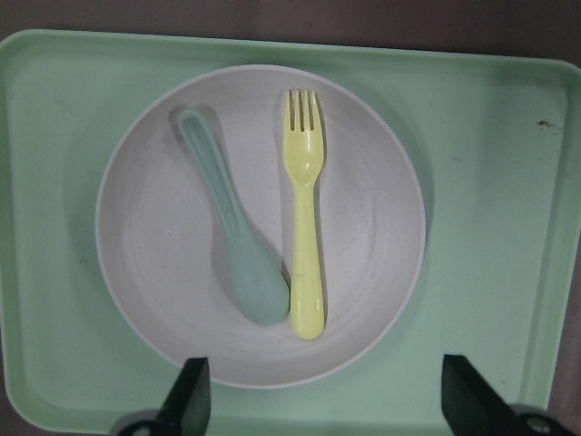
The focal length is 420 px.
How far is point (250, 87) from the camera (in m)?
0.250
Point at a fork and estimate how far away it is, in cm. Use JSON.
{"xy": [306, 236], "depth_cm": 26.8}
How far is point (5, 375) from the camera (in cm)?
28.8
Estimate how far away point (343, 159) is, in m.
0.267
